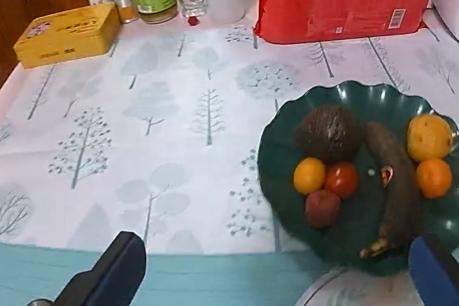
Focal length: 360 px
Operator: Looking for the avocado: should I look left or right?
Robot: right
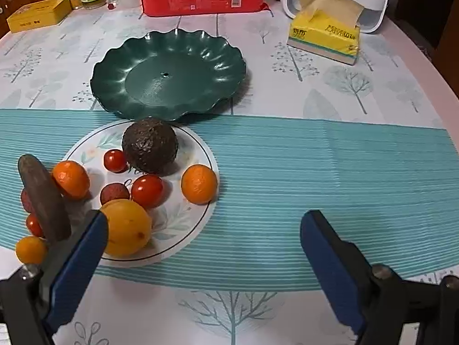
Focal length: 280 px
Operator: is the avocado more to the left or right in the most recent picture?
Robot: left
